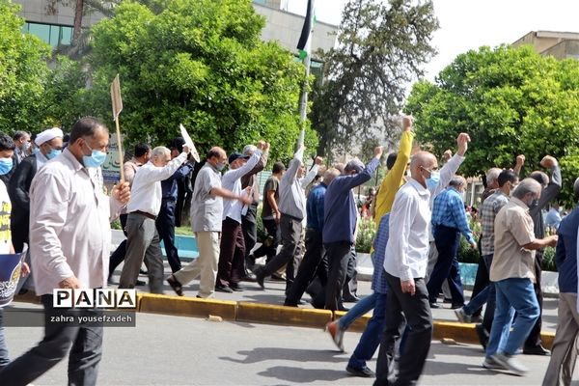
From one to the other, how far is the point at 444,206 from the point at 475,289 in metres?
1.32

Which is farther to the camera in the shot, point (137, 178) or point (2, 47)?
point (2, 47)

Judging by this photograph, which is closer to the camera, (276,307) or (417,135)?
(276,307)

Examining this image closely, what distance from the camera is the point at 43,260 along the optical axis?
4539 mm

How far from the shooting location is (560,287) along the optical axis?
632 cm

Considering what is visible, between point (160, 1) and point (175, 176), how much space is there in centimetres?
1690

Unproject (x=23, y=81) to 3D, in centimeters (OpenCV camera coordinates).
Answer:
(-1003, -420, 3150)

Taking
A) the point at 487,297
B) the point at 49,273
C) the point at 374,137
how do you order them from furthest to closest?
1. the point at 374,137
2. the point at 487,297
3. the point at 49,273

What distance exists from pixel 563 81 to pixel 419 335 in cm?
3197

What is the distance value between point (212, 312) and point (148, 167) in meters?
1.82

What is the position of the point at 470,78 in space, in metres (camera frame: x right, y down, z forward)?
(7.32, -4.63, 33.78)

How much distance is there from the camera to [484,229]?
8.70 m

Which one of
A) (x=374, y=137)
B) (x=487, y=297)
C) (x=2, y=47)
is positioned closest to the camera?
(x=487, y=297)

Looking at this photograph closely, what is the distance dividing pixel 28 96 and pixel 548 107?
1975 centimetres

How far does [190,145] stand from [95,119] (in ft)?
12.4

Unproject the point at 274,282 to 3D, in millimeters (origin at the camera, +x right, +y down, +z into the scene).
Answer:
(-234, 1396, 13062)

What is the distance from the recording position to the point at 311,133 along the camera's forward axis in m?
31.7

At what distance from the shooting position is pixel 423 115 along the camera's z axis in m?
33.9

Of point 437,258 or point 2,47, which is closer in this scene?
point 437,258

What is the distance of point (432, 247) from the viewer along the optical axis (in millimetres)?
11969

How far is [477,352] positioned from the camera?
28.5 ft

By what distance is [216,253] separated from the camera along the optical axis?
962 centimetres

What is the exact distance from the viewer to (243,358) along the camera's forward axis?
24.3ft
